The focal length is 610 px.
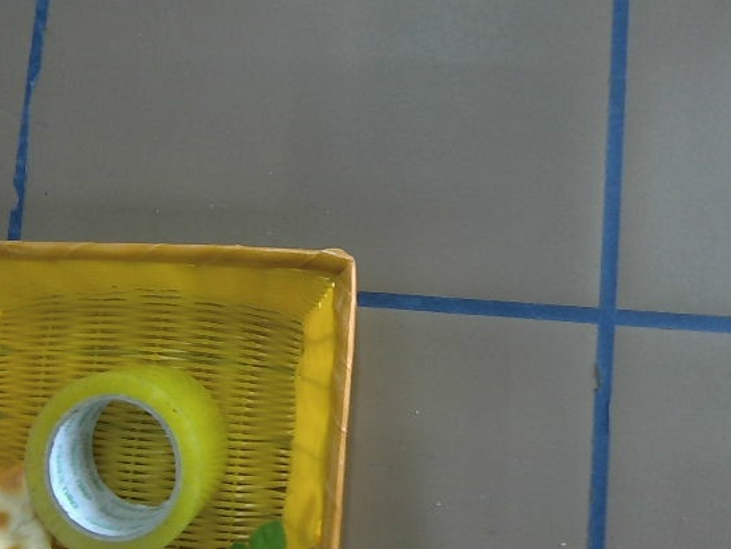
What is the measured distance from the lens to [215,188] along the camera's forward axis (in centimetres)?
41.7

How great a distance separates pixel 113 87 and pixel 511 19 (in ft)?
0.909

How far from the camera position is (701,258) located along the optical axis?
0.384 meters

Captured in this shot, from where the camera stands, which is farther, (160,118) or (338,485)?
(160,118)

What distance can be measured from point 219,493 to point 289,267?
0.160 m

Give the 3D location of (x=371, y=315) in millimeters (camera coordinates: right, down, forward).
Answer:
(4, 27, 400)

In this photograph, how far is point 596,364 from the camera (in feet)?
1.266

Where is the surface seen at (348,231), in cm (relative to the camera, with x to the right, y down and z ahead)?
(-1.1, -2.8, 40.6)

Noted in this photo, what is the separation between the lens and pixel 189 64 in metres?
0.425

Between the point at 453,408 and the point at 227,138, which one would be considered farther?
the point at 227,138

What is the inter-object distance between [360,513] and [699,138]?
1.047ft

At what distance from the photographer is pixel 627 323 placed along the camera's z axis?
38.6 centimetres

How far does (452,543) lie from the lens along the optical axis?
0.386 meters

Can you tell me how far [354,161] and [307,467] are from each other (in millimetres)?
196

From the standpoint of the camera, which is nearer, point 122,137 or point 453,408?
point 453,408

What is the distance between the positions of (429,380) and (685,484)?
0.165 meters

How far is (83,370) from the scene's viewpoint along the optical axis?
0.408 meters

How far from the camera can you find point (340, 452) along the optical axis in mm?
332

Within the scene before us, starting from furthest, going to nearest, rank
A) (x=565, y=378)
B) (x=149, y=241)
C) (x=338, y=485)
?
(x=149, y=241)
(x=565, y=378)
(x=338, y=485)

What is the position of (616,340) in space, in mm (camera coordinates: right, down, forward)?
(156, 41, 386)

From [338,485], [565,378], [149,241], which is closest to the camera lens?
[338,485]

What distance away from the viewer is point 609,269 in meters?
0.389

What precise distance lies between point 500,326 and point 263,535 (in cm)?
19.5
